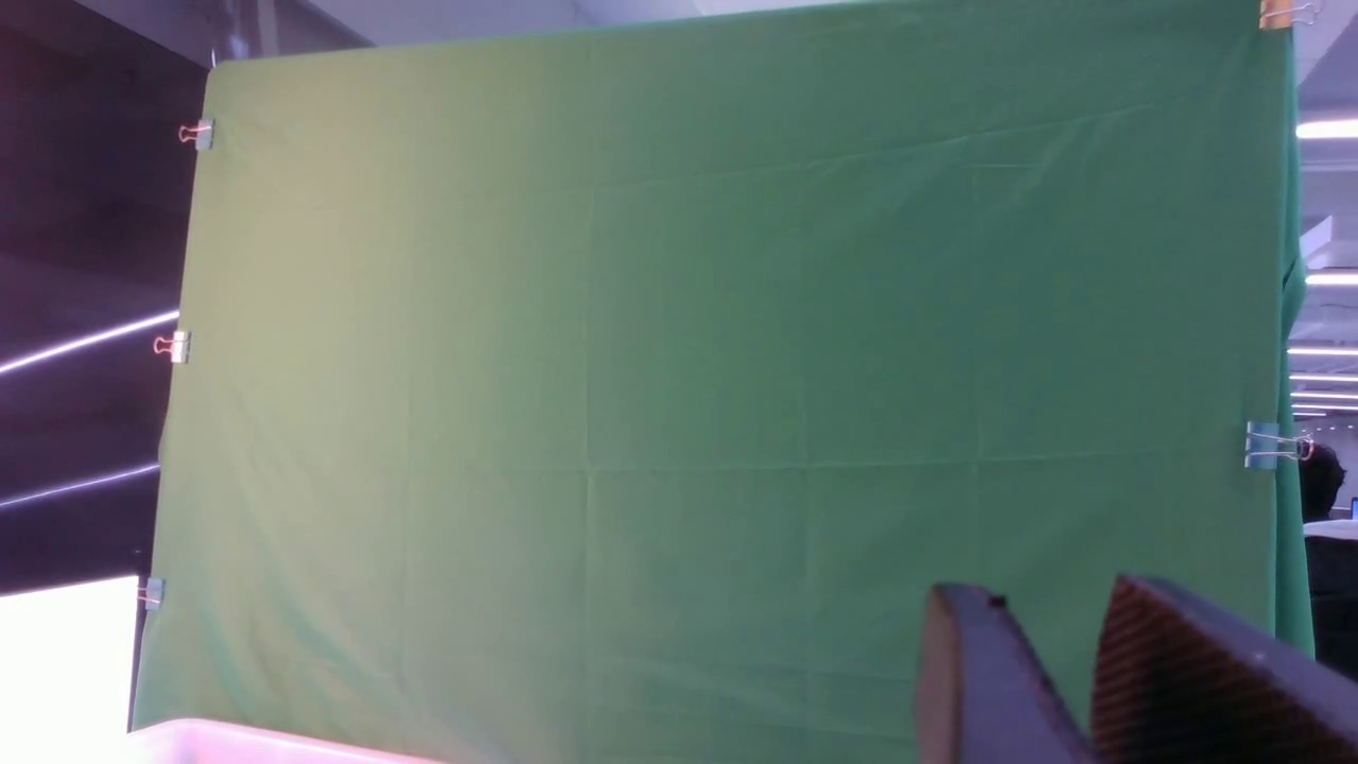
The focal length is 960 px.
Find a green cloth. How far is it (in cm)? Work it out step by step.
Position in the image: (689, 370)
Edge pixels: (172, 381), (1286, 381)
Apparent size = 1286 - 172 = 1114 px
Real size: about 97.6 cm
Depth = focal length * real size / apparent size = 960 * 97.6 / 1114 = 84.1 cm
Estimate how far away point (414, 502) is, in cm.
87.3
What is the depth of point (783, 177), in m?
0.804
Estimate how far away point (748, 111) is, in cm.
81.9
